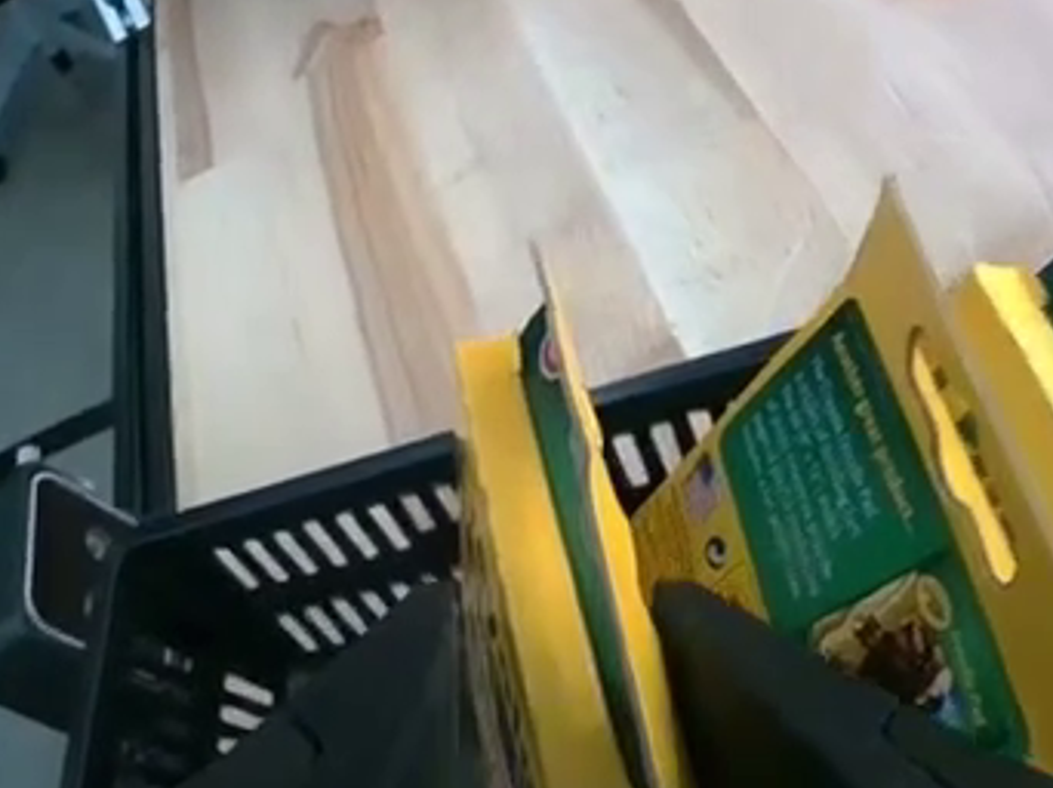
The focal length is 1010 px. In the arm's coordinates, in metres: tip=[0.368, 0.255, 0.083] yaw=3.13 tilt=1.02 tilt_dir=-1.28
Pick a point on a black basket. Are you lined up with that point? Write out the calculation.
Black basket: pixel (269, 577)
Spot straight below the gripper: (576, 643)
Gap right in the picture ≈ -0.085 m
Gap up in the picture ≈ 0.053 m
Picture right, in the arm's axes = (cos(yaw), sin(yaw)) = (cos(3.13), sin(3.13)) = (-1.000, 0.012)
Picture up, in the arm's axes = (-sin(yaw), cos(yaw)) = (-0.012, -1.000)
Move = gap right × picture right + gap up × picture up = -0.085 × (-1.000, 0.012) + 0.053 × (-0.012, -1.000) = (0.084, -0.054) m
Goal = tip + move = (0.368, 0.255) + (0.084, -0.054) = (0.452, 0.201) m
Length of the move = √(0.084² + (-0.054)²) = 0.100 m
Lined up (within 0.02 m)? 0.100 ≥ 0.02, so no
